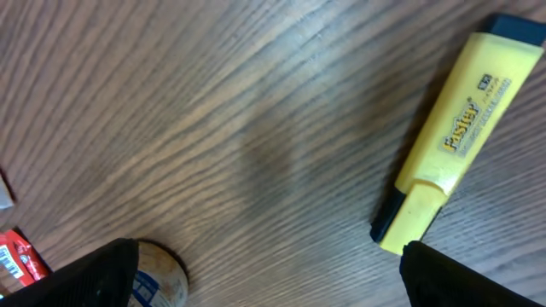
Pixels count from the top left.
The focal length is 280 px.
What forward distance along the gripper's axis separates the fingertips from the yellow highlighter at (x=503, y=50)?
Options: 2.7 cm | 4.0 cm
4.0 cm
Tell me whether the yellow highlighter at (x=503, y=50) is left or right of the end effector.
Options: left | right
right
